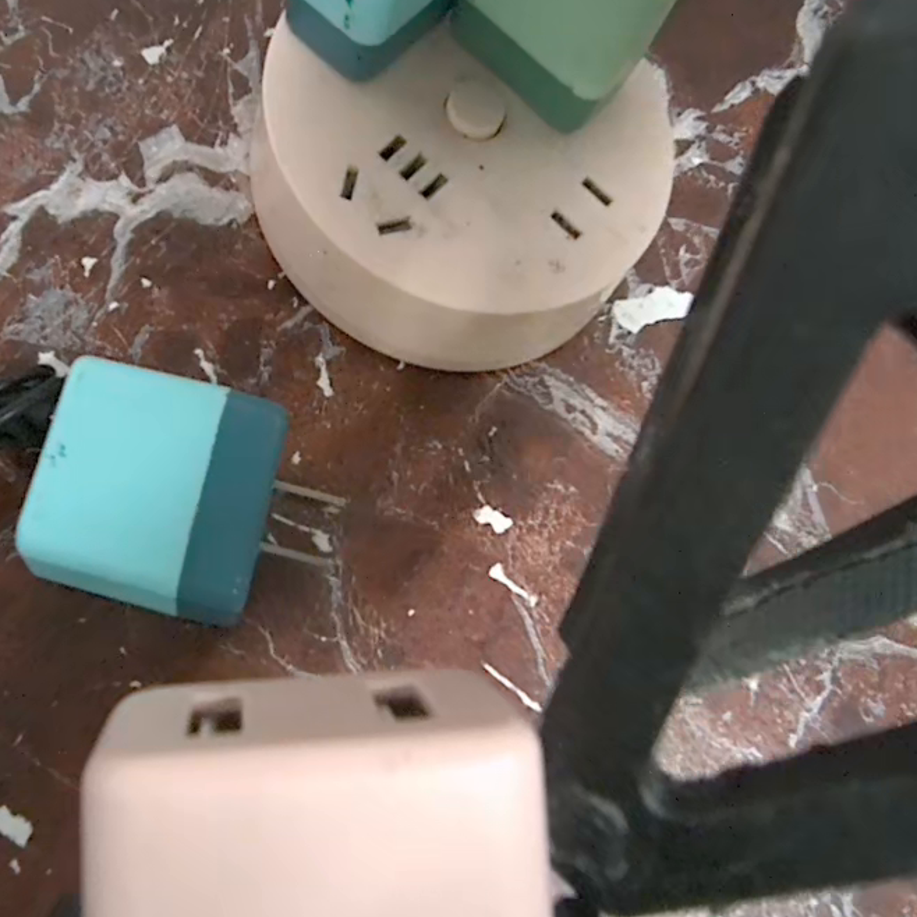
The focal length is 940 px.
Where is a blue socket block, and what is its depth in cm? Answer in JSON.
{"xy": [151, 491], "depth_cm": 17.9}
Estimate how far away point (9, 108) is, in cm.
23.2
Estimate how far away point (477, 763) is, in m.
0.08
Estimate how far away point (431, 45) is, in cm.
22.5
